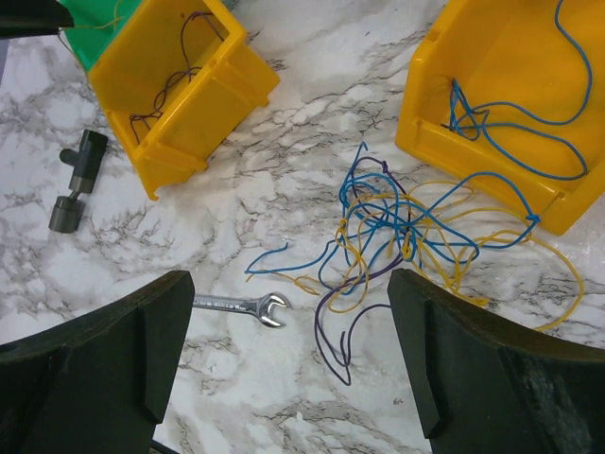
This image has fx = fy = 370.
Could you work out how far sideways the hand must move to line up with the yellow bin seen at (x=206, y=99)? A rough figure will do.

8 cm to the left

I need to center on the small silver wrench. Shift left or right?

left

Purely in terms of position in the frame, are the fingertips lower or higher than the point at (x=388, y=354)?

higher

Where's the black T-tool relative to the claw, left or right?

left

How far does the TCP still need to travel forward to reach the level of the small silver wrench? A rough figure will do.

8 cm

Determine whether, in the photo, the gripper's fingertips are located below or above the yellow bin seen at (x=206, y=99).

below

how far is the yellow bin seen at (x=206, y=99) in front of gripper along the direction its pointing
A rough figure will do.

20 cm

